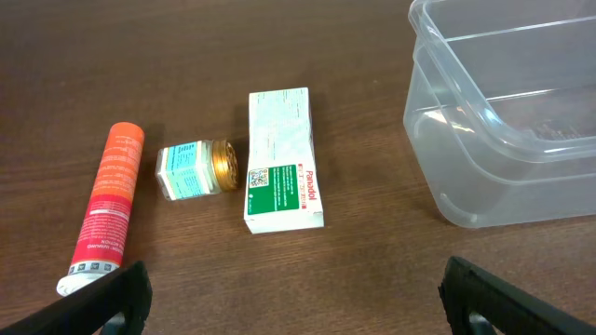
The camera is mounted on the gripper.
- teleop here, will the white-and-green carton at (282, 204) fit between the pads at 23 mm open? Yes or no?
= No
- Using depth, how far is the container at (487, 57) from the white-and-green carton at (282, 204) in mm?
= 196
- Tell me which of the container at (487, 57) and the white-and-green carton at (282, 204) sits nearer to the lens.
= white-and-green carton
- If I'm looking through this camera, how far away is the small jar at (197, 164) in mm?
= 212
